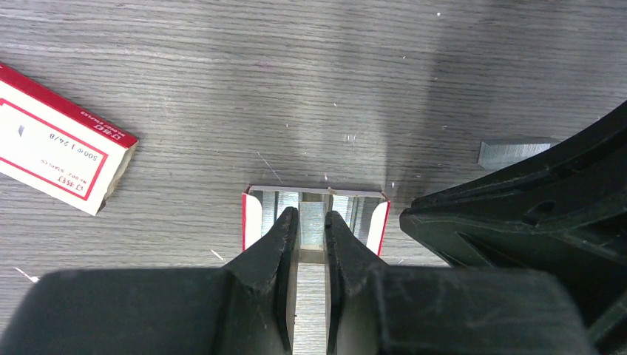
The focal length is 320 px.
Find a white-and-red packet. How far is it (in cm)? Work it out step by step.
Location: (66, 151)
Edge pixels: (25, 184), (70, 101)
Size in the image = sqrt((70 - 25)**2 + (184 - 101)**2) = 94 px
Actual size ~ 4.2 cm
Depth = focal length * actual size / size in the image = 320 * 4.2 / 94 = 14.3 cm
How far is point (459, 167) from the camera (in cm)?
16.1
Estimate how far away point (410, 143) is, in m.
0.154
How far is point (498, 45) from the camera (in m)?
0.138
